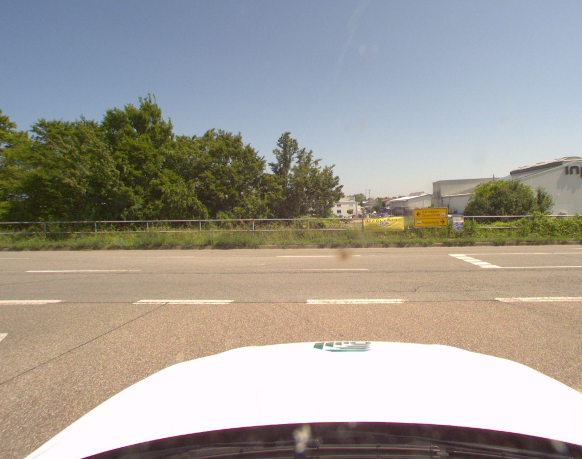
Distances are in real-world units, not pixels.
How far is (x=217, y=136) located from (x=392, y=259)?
17.1 metres

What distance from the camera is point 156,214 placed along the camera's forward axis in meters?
22.5

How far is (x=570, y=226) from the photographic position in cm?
1669

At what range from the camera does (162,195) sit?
23666 millimetres

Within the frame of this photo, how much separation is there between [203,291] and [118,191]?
17336 mm

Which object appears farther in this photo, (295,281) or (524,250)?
(524,250)

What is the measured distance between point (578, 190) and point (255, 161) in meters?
48.6

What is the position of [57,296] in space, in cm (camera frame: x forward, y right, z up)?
(728, -424, -120)

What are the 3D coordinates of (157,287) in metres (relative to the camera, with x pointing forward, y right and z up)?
(7.76, -2.67, -1.15)

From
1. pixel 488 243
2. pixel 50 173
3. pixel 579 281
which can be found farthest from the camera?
pixel 50 173

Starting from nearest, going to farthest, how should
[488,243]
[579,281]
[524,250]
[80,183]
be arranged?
1. [579,281]
2. [524,250]
3. [488,243]
4. [80,183]

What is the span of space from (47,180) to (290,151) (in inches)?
575

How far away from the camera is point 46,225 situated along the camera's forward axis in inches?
905

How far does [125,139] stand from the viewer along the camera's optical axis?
23.1 metres

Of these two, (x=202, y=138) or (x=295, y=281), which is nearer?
(x=295, y=281)

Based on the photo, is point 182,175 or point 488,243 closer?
point 488,243

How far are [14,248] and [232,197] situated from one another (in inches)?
449

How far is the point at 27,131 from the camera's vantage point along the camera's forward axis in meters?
26.6

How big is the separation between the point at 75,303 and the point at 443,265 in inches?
322

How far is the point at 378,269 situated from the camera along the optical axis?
29.7 feet

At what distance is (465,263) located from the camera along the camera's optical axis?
9.36 meters

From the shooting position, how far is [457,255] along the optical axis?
11468 millimetres

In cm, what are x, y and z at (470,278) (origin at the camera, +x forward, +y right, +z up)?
(730, 393, -107)
